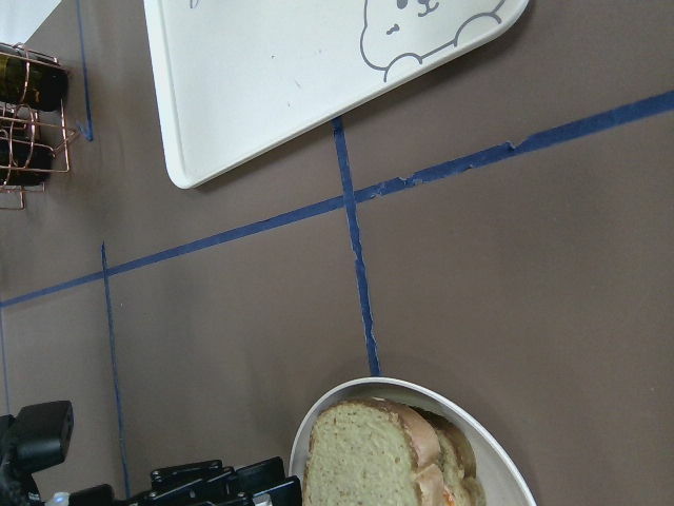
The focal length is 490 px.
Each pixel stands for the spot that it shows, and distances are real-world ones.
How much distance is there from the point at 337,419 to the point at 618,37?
288mm

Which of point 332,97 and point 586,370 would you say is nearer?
point 586,370

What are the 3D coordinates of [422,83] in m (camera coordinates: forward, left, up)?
(0.338, -0.059, 0.116)

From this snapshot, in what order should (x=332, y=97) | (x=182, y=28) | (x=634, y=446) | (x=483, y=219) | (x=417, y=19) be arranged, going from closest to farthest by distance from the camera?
(x=634, y=446) < (x=483, y=219) < (x=417, y=19) < (x=332, y=97) < (x=182, y=28)

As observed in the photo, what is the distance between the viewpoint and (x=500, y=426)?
12.20 inches

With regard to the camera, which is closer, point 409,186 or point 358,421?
point 358,421

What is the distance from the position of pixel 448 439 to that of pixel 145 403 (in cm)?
39.7

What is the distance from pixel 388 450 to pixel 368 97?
0.242 meters

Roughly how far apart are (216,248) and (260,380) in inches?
5.35

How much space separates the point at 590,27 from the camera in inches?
10.74

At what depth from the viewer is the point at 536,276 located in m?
0.294

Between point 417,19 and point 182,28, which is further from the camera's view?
point 182,28

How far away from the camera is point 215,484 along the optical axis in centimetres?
34.6

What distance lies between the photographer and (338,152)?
0.385m

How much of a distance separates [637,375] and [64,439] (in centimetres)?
38.9

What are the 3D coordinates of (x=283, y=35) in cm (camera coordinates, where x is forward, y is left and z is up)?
(41.8, 4.7, 18.6)

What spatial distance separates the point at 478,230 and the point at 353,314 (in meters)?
0.120

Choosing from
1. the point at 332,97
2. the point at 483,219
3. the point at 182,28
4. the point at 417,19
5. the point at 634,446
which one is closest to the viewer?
the point at 634,446

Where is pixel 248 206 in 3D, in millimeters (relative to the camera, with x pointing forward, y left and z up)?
(453, 84, 42)

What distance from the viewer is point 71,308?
687mm

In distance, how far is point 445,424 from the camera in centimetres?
31.9

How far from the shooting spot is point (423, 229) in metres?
0.340

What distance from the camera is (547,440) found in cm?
29.2
